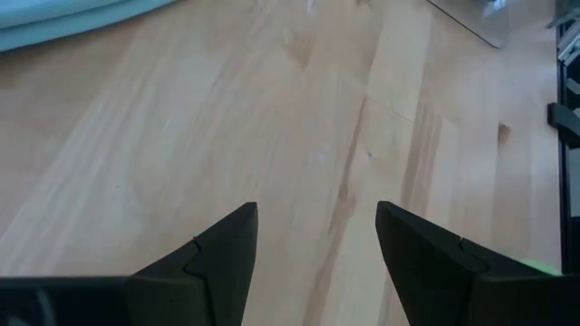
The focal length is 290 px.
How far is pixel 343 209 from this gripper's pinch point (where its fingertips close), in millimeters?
74

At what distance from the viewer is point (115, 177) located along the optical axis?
0.444 feet

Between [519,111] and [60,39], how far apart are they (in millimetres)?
363

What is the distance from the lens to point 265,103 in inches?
6.88

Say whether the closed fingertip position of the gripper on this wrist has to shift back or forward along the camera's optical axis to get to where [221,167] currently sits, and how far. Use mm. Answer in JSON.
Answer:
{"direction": "forward", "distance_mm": 46}

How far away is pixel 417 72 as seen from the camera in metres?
0.235

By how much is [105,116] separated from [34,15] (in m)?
0.051

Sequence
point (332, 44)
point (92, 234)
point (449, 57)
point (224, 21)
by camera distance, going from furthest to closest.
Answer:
point (449, 57), point (332, 44), point (224, 21), point (92, 234)

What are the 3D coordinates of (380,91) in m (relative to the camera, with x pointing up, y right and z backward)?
(0.054, 0.064, -0.214)

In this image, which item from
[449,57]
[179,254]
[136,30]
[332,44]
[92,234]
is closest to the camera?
[179,254]

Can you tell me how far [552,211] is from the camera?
0.268 m

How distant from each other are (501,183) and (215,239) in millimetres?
263

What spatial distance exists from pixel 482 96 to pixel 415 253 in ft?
0.811

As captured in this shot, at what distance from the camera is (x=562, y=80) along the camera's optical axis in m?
0.332

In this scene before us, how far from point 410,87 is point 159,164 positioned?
0.189m

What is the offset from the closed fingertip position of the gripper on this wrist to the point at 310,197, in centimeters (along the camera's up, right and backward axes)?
(0.0, 0.1, -6.3)

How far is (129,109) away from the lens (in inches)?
5.67

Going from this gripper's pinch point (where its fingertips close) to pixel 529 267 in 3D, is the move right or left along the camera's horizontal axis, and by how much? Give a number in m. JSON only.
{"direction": "right", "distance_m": 0.040}

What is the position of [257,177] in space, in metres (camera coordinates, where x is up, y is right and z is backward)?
(-0.007, -0.019, -0.163)

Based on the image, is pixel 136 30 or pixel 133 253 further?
pixel 136 30

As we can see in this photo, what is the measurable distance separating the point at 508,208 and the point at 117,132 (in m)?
0.291

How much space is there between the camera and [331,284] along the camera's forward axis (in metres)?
0.166

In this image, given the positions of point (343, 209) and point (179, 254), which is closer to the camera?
point (179, 254)

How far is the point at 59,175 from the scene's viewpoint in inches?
5.00

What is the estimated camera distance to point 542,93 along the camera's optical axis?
1.012 ft

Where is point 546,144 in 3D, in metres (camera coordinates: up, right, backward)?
(0.021, 0.255, -0.290)

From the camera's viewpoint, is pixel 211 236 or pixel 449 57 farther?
pixel 449 57
